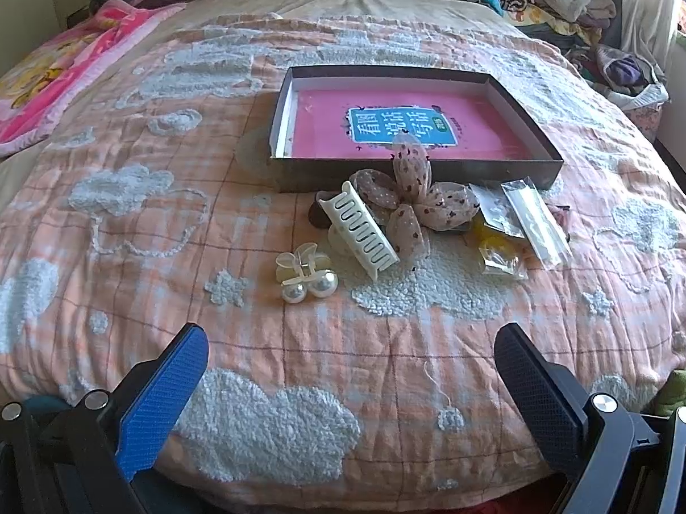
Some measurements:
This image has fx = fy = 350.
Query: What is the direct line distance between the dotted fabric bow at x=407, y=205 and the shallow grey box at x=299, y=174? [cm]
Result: About 10 cm.
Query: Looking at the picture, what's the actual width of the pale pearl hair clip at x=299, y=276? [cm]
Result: Roughly 4 cm.
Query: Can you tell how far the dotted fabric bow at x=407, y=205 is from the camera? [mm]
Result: Maybe 281 mm.
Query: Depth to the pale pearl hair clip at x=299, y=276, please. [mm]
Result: Estimated at 250 mm.
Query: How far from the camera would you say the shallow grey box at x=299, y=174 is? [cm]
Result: It's about 31 cm away.
